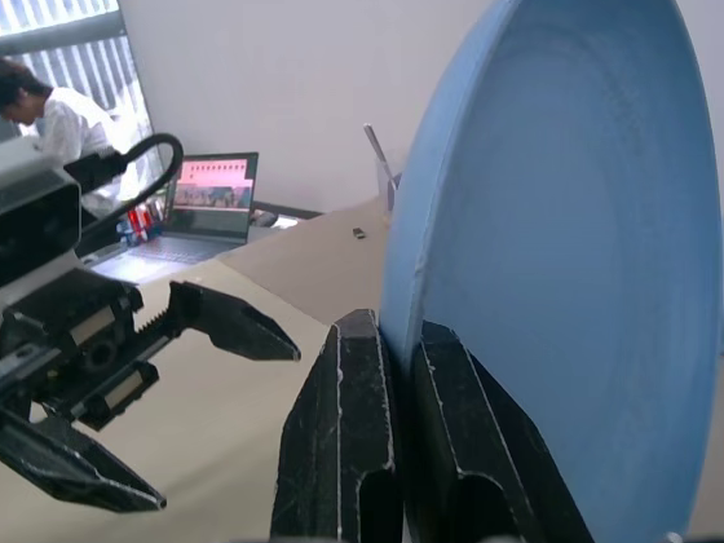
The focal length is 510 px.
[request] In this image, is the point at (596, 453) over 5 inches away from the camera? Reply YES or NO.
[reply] YES
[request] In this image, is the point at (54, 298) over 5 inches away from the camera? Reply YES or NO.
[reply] YES
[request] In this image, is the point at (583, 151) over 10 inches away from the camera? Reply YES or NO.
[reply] NO
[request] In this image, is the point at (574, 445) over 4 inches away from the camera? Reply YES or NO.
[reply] YES
